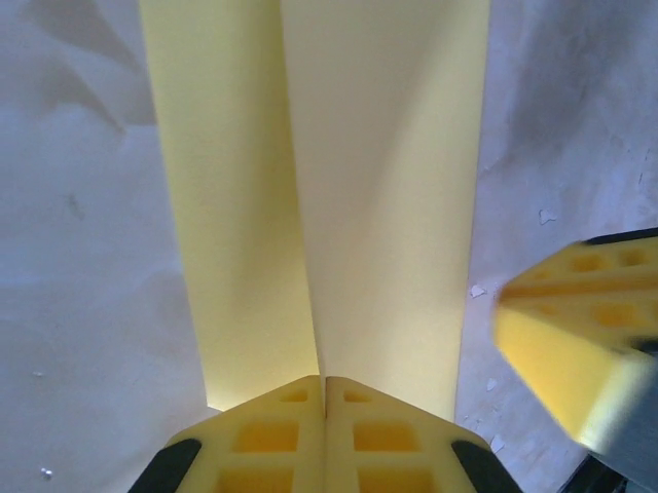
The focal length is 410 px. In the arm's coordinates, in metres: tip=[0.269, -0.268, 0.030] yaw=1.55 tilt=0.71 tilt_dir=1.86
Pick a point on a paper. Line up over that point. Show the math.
Paper: at (391, 205)
Going straight down, the gripper lands at: (287, 368)
Offset right in the image ≈ 0.034 m
Offset up in the image ≈ 0.041 m
Image right, in the arm's axes = (cos(yaw), sin(yaw)) = (cos(1.55), sin(1.55)) = (0.021, 1.000)
Image up, in the arm's axes = (-sin(yaw), cos(yaw)) = (-1.000, 0.021)
Move = offset right × image right + offset up × image up = 0.034 × (0.021, 1.000) + 0.041 × (-1.000, 0.021) = (-0.040, 0.035) m
New position = tip + move = (0.269, -0.268) + (-0.040, 0.035) = (0.229, -0.233) m
Length of the move = √((-0.040)² + 0.035²) = 0.053 m
Lined up already (within 0.02 m)? 0.053 ≥ 0.02, so no
